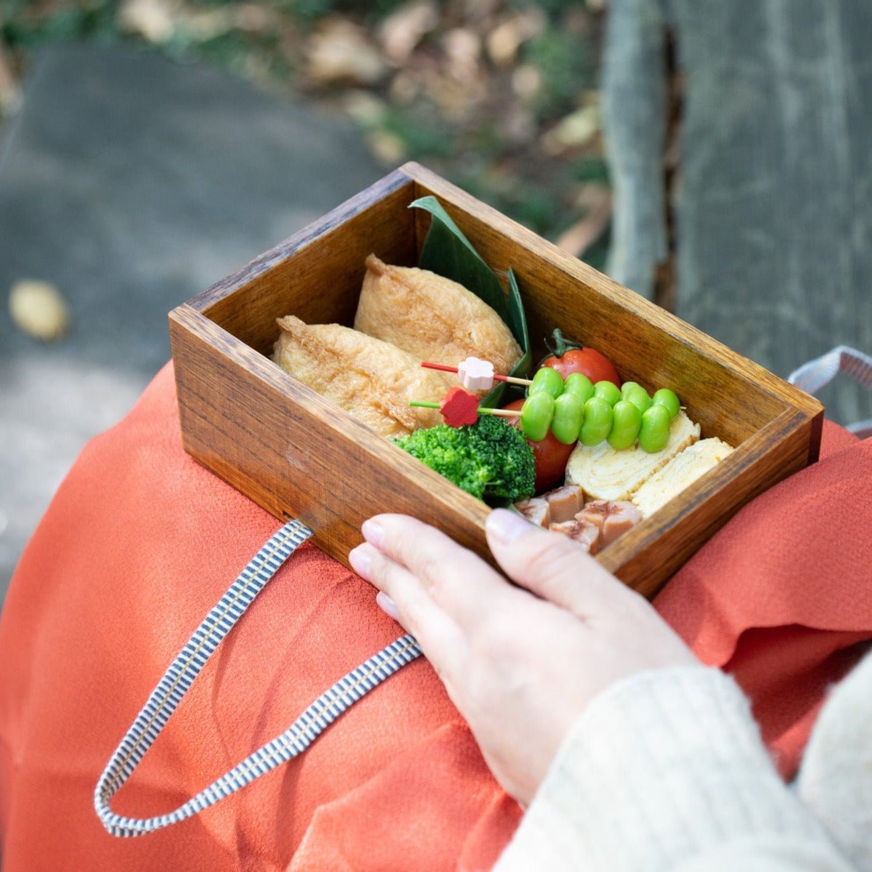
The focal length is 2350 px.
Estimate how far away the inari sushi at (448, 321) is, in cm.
88.3
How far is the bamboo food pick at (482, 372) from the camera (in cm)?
84.7
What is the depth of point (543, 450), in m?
0.854
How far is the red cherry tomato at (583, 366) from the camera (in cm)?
86.8
